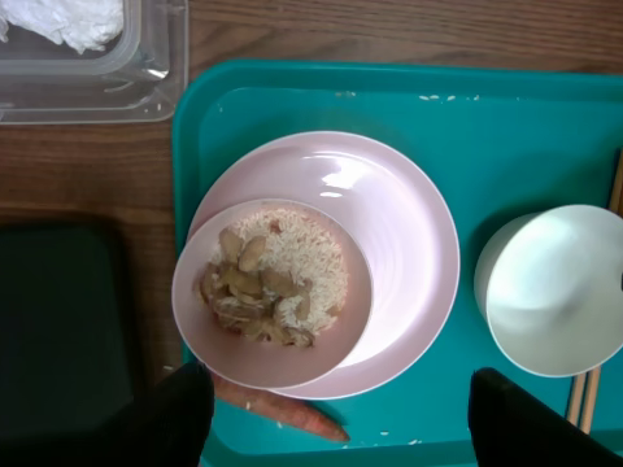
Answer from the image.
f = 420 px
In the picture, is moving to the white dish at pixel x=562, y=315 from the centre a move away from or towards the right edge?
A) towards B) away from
A)
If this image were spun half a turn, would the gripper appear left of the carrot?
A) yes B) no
A)
